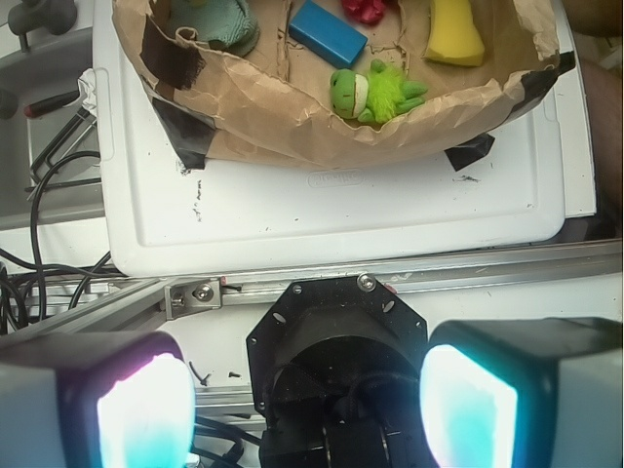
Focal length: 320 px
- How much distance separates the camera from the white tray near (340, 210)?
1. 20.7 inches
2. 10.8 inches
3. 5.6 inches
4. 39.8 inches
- 2
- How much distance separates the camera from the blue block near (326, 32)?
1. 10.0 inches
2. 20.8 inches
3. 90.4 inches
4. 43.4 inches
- 1
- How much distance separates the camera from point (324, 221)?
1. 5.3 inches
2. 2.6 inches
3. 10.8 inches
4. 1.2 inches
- 3
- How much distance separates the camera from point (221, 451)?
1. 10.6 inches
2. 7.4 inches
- 1
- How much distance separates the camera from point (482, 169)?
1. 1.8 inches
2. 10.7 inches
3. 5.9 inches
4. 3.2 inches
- 2
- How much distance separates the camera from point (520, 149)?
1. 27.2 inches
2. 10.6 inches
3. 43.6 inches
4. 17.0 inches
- 2
